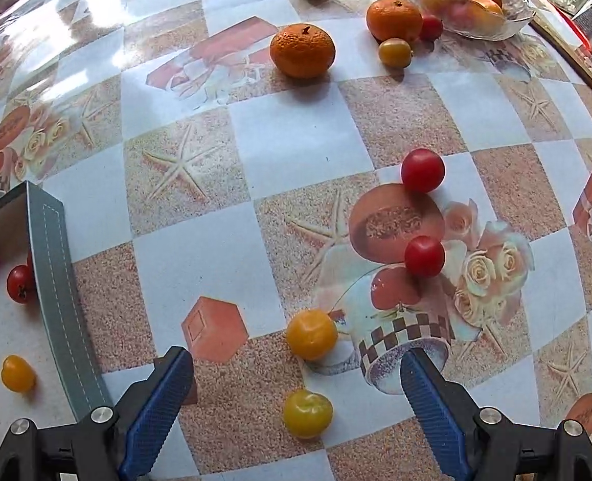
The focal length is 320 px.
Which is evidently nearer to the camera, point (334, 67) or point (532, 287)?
point (532, 287)

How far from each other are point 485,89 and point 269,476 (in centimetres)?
28.0

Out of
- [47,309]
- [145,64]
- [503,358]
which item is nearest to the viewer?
[47,309]

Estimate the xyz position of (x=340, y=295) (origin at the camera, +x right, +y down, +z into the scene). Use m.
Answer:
(0.021, 0.026, 0.146)

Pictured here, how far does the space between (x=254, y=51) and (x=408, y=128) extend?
11.0 cm

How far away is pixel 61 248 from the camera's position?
139mm

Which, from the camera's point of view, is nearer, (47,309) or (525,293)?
(47,309)

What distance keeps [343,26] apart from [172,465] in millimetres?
295

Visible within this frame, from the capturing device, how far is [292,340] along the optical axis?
12.8 cm

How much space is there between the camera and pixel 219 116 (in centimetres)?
16.7

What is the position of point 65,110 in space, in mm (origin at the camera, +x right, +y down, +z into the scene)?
(-165, -99, 169)

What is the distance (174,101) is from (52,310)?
0.442 ft

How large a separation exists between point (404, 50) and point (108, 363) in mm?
248

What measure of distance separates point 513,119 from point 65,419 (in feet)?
1.134

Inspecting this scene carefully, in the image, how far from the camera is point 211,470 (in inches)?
4.85

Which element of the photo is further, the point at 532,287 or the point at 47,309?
the point at 532,287

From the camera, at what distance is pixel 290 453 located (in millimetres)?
127

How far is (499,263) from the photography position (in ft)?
0.496

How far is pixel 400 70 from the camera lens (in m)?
0.180

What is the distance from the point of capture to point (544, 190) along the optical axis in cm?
16.4

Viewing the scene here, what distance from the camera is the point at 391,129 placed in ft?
0.550

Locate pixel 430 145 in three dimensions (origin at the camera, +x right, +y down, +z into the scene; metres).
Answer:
(0.078, -0.057, 0.166)

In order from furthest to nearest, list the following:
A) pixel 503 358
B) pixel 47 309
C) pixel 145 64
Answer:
1. pixel 145 64
2. pixel 503 358
3. pixel 47 309
